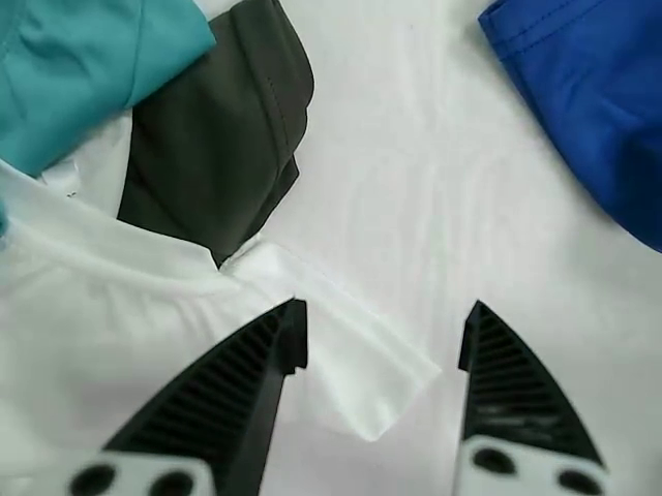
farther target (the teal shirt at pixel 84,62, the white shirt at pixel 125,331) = The white shirt.
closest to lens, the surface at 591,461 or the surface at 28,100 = The surface at 591,461.
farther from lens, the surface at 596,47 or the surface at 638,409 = The surface at 638,409.
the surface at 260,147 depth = 189 mm.
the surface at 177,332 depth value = 211 mm.
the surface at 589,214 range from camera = 201 mm.
